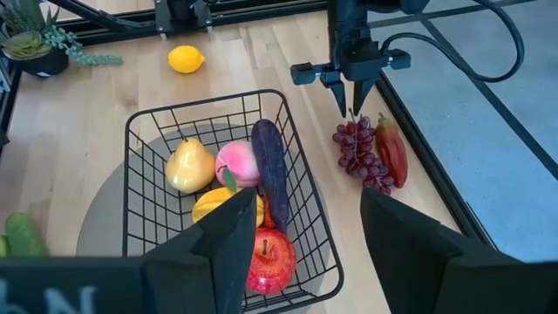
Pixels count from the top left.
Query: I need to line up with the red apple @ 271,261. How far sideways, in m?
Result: Maybe 0.017 m to the left.
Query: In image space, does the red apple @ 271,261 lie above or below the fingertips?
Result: The red apple @ 271,261 appears below the fingertips in the picture.
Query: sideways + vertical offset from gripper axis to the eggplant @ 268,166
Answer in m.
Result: You'd move 0.023 m to the left and 0.095 m down.
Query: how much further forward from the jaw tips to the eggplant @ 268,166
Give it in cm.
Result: 27.0 cm in the pointing direction.
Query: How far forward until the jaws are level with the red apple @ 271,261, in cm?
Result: Roughly 17.9 cm ahead of the tips.
